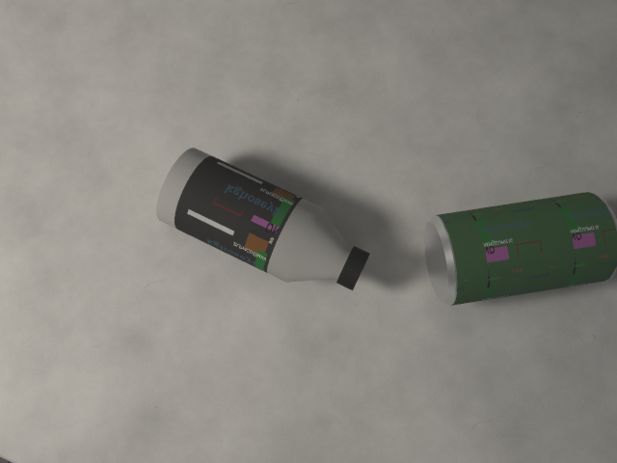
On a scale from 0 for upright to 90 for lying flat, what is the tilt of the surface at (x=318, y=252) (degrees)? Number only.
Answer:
58
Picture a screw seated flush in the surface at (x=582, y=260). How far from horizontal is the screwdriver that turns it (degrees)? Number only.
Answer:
54
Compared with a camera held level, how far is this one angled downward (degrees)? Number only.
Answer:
76
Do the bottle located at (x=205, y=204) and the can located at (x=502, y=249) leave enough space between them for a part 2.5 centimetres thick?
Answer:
Yes
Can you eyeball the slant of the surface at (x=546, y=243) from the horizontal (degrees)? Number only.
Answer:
8
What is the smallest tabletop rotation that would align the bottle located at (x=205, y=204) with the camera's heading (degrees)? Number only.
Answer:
64
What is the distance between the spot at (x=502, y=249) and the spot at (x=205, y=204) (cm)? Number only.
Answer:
20.4
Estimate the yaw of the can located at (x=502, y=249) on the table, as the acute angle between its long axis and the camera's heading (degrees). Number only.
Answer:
81
